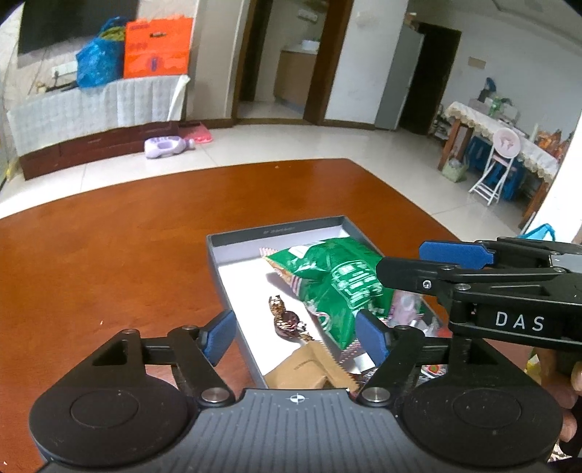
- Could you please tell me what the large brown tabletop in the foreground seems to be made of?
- It seems to be made of wood, or a material with a wood-like finish.
- Which sits further from the lens, pixel (128, 114) or the brown table at (109, 262)? Tell me briefly.
- Pixel (128, 114), I'd say.
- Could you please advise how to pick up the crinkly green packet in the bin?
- Grip it gently so that the packet isn't crushed or torn.
- Pixel (290, 338) and pixel (508, 209): which one is nearer to the camera? Tell me briefly.
- pixel (290, 338)
- Depth reading at pixel (301, 175)? Tell me briefly.
- Around 0.534 m.
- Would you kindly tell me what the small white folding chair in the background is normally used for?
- It is normally used for sitting on.
- How far is the brown table at (109, 262) to pixel (304, 182)? Tell me briefly.
- Straight line: 0.365 m.
